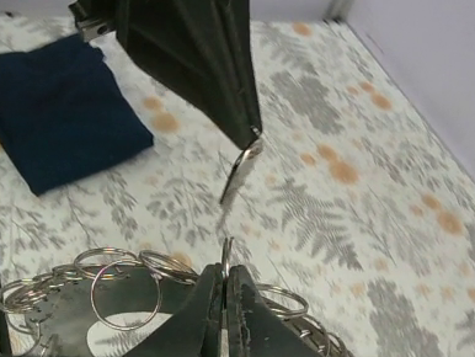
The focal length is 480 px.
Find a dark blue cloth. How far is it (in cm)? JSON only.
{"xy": [51, 101], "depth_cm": 58.6}
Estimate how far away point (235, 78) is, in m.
0.221
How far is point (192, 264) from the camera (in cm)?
53.8
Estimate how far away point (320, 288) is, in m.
0.565
